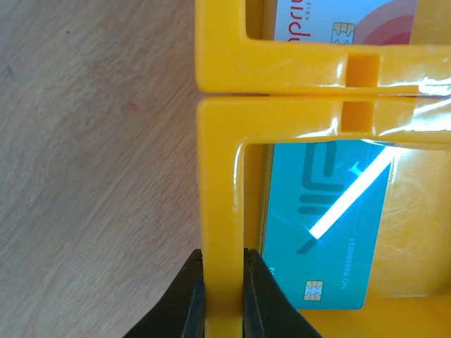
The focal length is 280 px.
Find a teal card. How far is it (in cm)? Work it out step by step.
Location: (328, 188)
Edges: (266, 217), (377, 230)
Size in pixels = √((377 - 266)² + (230 - 217)²) = 112 px
True size ≈ 5.2 cm
Distance from the camera = focal length · true size / size in pixels = 280 · 5.2 / 112 = 13.0 cm
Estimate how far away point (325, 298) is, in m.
0.134
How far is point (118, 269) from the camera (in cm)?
15.1
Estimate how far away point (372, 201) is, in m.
0.124
